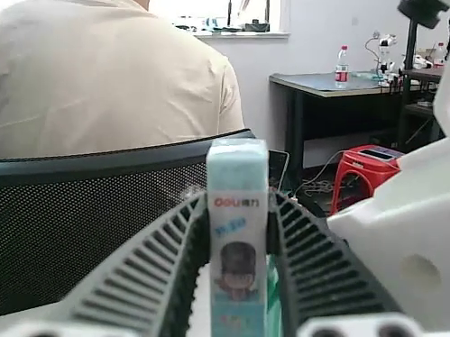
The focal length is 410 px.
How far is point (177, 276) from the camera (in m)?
0.092
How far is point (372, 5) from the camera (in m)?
2.711
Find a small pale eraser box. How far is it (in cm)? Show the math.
Position in the image: (238, 239)
Edge pixels: (210, 237), (265, 237)
Apparent size = 265 - 210 = 55 px
Real size ≈ 1.6 cm
Distance from the camera = focal length * real size / apparent size = 410 * 1.6 / 55 = 11.9 cm
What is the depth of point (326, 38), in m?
2.643
